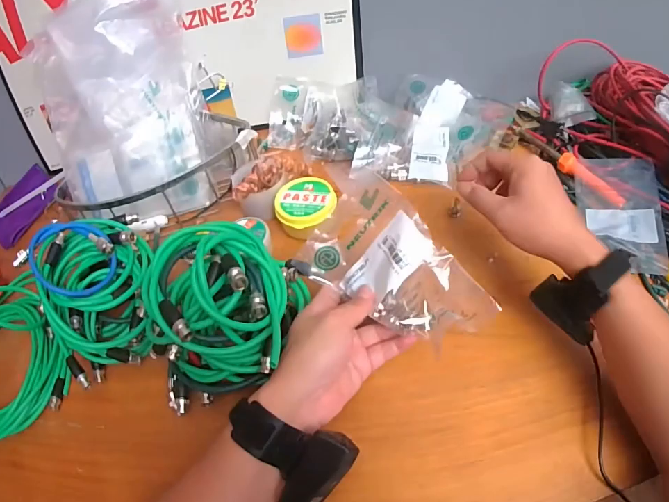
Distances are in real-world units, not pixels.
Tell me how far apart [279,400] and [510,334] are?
23.8 centimetres

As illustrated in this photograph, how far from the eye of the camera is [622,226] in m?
0.433

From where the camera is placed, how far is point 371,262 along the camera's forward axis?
0.384m

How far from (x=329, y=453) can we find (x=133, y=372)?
0.244m

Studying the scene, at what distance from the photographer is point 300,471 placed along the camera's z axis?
0.283m

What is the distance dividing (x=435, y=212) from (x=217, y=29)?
0.393 meters

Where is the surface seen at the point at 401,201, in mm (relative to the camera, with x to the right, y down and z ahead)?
(59, -44, 370)

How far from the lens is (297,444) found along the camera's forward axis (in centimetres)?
28.7

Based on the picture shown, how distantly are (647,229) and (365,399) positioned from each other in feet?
1.277

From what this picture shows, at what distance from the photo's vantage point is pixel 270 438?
282mm

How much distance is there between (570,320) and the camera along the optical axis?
32.7 centimetres

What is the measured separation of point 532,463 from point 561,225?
8.26 inches

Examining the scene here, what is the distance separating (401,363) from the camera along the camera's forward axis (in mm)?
393

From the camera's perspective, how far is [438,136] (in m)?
0.558

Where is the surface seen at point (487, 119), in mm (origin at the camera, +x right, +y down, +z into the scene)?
(218, -192, 566)

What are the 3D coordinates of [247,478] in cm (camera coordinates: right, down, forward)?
(-6.7, 16.3, 27.3)

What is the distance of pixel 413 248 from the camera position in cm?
35.8
